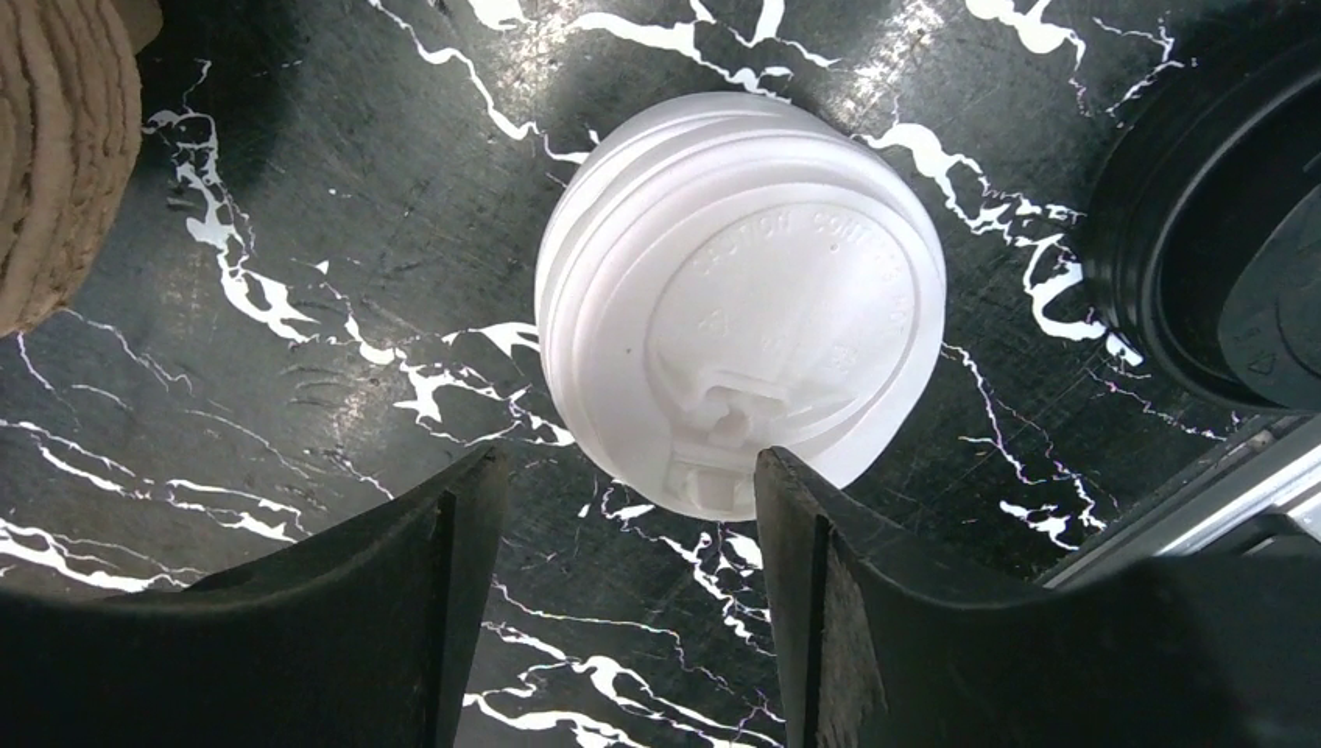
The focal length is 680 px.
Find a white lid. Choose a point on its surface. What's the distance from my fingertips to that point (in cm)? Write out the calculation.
Where the fingertips would meet: pixel (625, 461), depth ~ 14.9 cm
White lid: pixel (740, 265), depth ~ 12.8 cm
Forward = object depth - fingertip depth = 12.8 - 14.9 = -2.1 cm
Right of the fingertips ~ 2.3 cm
Down from the fingertips ~ -3.9 cm
Straight-line distance = sqrt(forward**2 + right**2 + down**2) = sqrt((-2.1)**2 + 2.3**2 + (-3.9)**2) = 5.0 cm
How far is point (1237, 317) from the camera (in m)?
0.141
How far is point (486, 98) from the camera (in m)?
0.161
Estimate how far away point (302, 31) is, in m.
0.155
